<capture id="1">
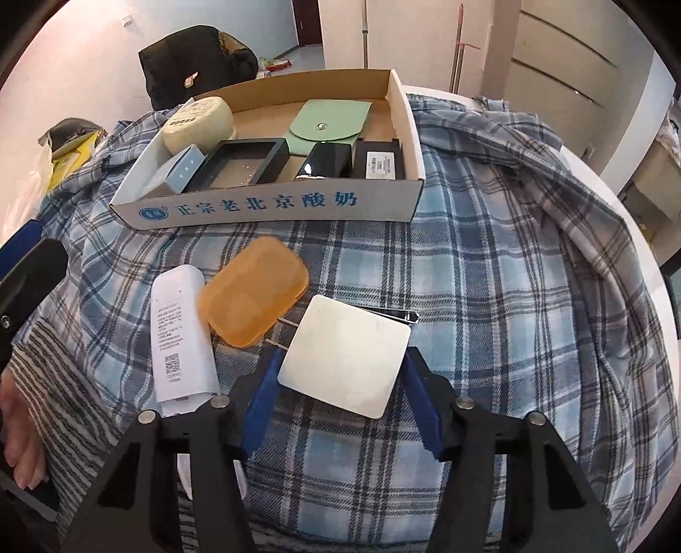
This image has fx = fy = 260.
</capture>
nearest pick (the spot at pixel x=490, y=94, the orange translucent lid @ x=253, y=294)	the orange translucent lid @ x=253, y=294
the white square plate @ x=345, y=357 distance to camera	10.7 cm
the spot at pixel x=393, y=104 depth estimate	20.5 cm
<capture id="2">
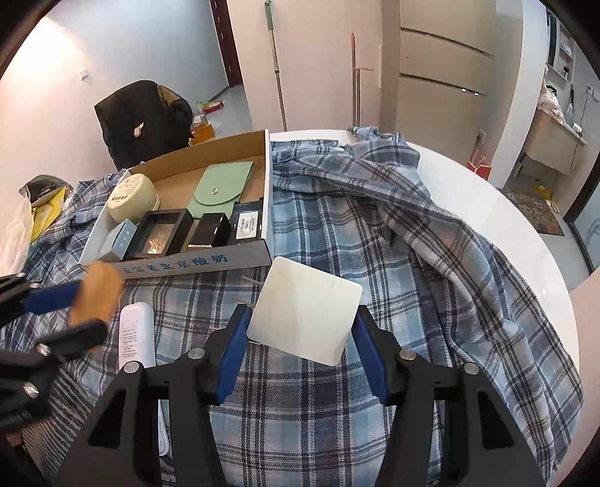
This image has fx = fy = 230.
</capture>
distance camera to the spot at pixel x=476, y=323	12.7 cm
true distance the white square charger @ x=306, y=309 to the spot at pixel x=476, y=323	13.3 cm
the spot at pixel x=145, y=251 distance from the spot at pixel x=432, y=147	137.9 cm
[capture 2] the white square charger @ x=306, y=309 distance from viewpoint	10.9 cm
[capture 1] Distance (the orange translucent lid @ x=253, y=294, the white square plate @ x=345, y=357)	5.7 cm
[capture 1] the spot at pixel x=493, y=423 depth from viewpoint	6.4 cm
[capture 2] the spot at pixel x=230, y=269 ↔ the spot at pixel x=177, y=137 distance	146.4 cm
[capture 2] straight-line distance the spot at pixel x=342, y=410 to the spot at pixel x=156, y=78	304.1 cm
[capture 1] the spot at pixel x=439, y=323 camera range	13.3 cm
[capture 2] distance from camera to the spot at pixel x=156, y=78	167.0 cm
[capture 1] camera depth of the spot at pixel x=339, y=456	10.7 cm
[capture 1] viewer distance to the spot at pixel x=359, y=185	13.7 cm
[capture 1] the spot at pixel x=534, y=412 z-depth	6.0 cm
